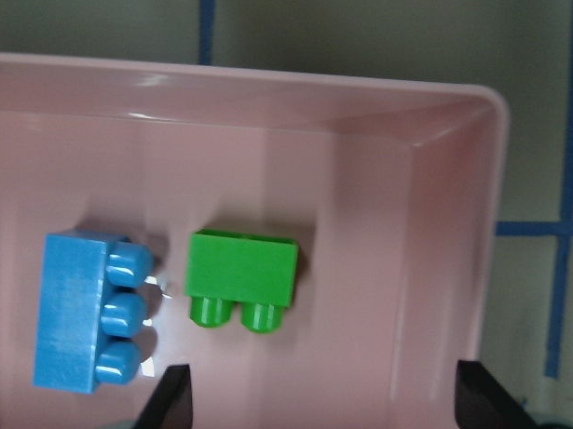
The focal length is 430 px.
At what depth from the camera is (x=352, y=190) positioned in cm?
28.3

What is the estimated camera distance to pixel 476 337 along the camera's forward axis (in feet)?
0.650

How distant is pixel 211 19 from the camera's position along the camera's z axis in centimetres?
27.9

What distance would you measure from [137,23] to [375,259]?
8.63 inches

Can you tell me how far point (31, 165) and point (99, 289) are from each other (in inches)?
3.95

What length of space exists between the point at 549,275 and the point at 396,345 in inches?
4.52

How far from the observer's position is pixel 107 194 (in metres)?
0.286

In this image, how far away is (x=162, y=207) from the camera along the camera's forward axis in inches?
11.26

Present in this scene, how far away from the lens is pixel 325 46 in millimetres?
280

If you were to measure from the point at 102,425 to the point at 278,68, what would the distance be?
0.271 m

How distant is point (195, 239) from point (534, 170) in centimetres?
22.6

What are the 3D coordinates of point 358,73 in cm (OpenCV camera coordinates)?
(4.7, -9.2, 28.0)

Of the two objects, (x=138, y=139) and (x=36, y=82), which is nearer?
(x=36, y=82)

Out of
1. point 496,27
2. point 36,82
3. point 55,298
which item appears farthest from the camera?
point 496,27

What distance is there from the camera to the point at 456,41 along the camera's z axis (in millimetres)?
279

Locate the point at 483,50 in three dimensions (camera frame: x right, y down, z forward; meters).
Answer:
(0.129, -0.107, 0.279)

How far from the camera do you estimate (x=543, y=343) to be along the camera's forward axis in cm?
29.3

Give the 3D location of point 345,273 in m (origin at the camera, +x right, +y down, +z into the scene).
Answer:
(0.039, 0.039, 0.287)

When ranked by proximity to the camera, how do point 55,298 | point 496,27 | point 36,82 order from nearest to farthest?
point 36,82, point 55,298, point 496,27

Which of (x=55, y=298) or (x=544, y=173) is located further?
(x=544, y=173)

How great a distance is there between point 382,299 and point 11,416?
0.882 ft

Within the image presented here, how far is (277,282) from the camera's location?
0.835 ft
